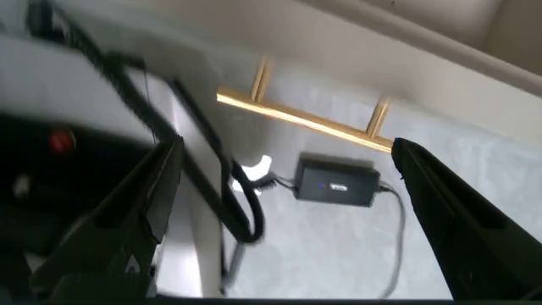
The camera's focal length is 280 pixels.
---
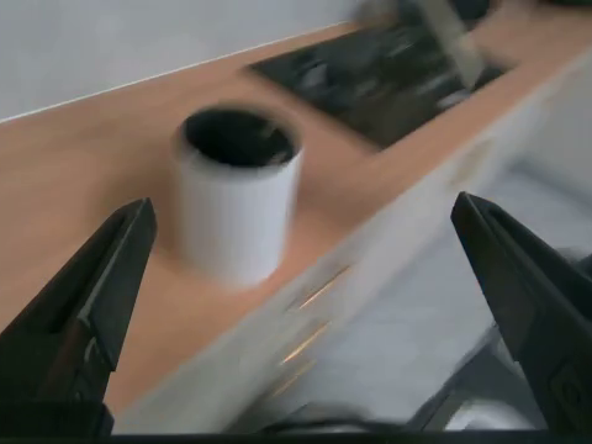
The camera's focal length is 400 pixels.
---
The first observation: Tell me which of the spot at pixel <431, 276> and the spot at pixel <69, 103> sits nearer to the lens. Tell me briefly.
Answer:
It's the spot at pixel <69, 103>.
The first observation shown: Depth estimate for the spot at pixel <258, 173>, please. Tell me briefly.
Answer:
Its depth is about 787 millimeters.
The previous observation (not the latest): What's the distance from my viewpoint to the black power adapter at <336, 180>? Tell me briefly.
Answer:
Roughly 785 millimeters from the viewpoint.
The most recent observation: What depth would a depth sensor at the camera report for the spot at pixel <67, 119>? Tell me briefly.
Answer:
718 millimeters.
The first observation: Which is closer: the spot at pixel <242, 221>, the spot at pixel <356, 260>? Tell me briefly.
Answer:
Looks like the spot at pixel <242, 221>.
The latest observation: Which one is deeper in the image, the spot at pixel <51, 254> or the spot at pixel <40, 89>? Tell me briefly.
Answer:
Farther: the spot at pixel <40, 89>
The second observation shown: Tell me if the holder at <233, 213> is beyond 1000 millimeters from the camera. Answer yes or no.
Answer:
No.
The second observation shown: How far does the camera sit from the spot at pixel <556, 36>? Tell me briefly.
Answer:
The camera is 1637 millimeters from the spot at pixel <556, 36>.
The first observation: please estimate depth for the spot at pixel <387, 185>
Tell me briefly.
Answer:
The spot at pixel <387, 185> sits about 833 millimeters away.
